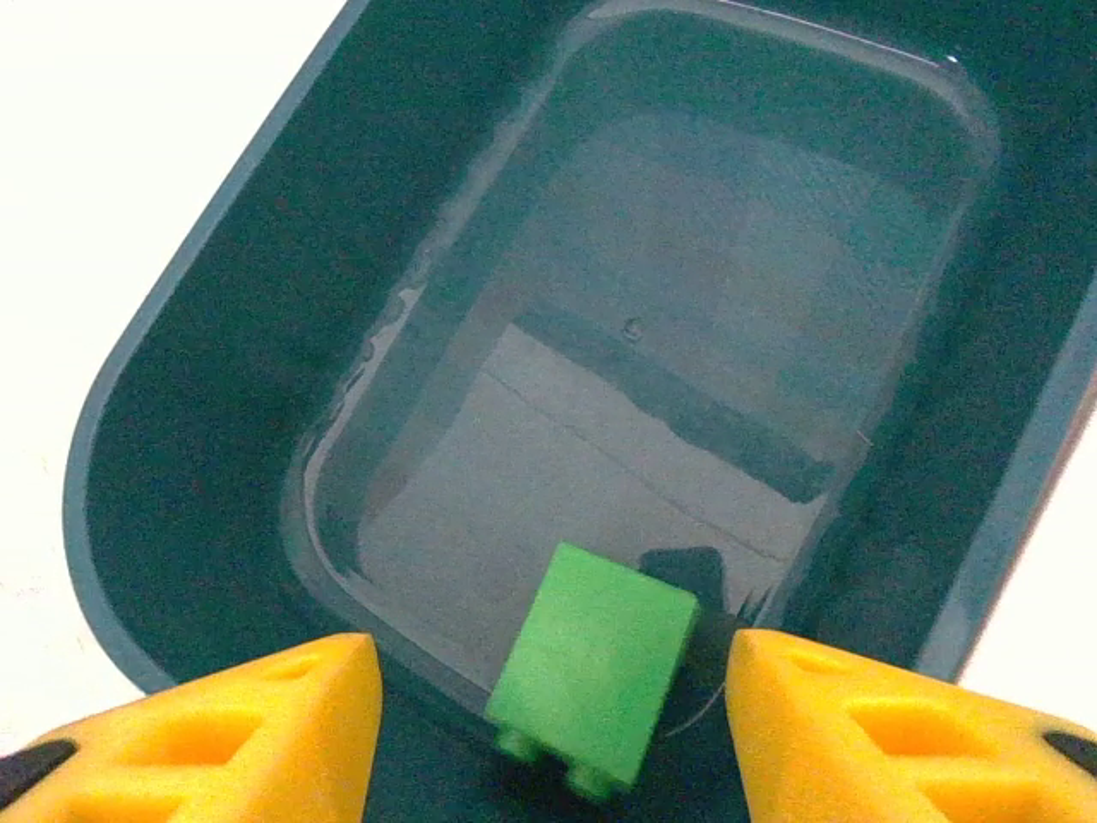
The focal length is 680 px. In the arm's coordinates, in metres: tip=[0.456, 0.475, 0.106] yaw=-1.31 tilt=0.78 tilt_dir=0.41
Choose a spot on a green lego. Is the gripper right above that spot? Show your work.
Green lego: at (595, 666)
Spot straight below the gripper: (583, 655)
Offset right in the picture ≈ 0.003 m
Offset up in the picture ≈ -0.002 m
Picture right, in the arm's axes = (cos(yaw), sin(yaw)) = (cos(-1.31), sin(-1.31)) = (0.258, -0.966)
Picture up, in the arm's axes = (-sin(yaw), cos(yaw)) = (0.966, 0.258)
Move = offset right × picture right + offset up × picture up = 0.003 × (0.258, -0.966) + (-0.002) × (0.966, 0.258) = (-0.001, -0.003) m
Goal = tip + move = (0.456, 0.475) + (-0.001, -0.003) = (0.455, 0.472) m
Length of the move = √((-0.001)² + (-0.003)²) = 0.003 m
Lined up (within 0.02 m)? 0.003 < 0.02, so yes
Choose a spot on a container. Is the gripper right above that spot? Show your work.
Container: at (206, 378)
Spot straight below the gripper: (583, 655)
Offset right in the picture ≈ -0.085 m
Offset up in the picture ≈ 0.061 m
Picture right, in the arm's axes = (cos(yaw), sin(yaw)) = (cos(-1.31), sin(-1.31)) = (0.258, -0.966)
Picture up, in the arm's axes = (-sin(yaw), cos(yaw)) = (0.966, 0.258)
Move = offset right × picture right + offset up × picture up = -0.085 × (0.258, -0.966) + 0.061 × (0.966, 0.258) = (0.037, 0.098) m
Goal = tip + move = (0.456, 0.475) + (0.037, 0.098) = (0.493, 0.573) m
Length of the move = √(0.037² + 0.098²) = 0.105 m
Lined up (within 0.02 m)? 0.105 ≥ 0.02, so no
